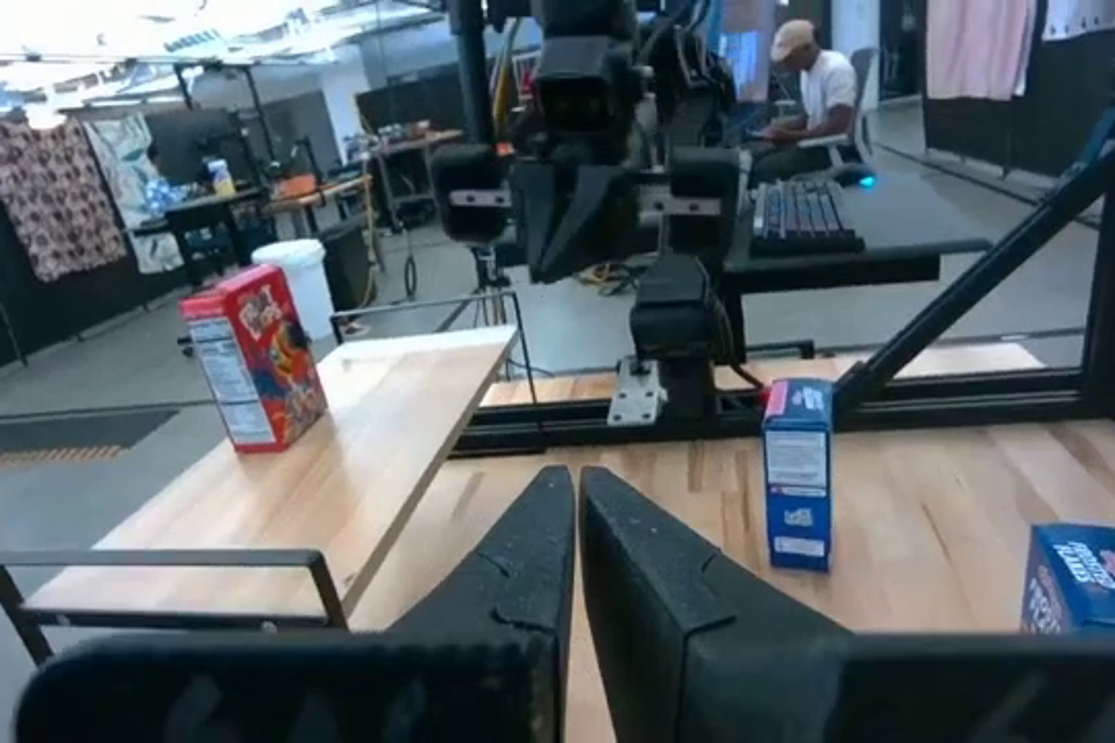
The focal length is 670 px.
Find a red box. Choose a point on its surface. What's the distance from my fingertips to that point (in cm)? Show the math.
Where the fingertips would meet: at (575, 494), depth ≈ 11.0 cm
Red box: at (248, 337), depth ≈ 46.4 cm
Forward = object depth - fingertip depth = 46.4 - 11.0 = 35.4 cm
Right of the fingertips ≈ -19.4 cm
Down from the fingertips ≈ -4.7 cm
Distance = √(forward² + right² + down²) = √(35.4² + (-19.4)² + (-4.7)²) = 40.6 cm
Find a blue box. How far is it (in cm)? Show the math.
Position in the image: (800, 409)
Edge pixels: (797, 378), (797, 566)
Size in the image = 566 - 378 = 188 px
True size ≈ 13.5 cm
Distance = focal length × true size / size in the image = 670 × 13.5 / 188 = 48.1 cm
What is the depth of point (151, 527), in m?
0.418
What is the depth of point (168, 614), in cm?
33.4
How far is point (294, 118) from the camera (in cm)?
475.7
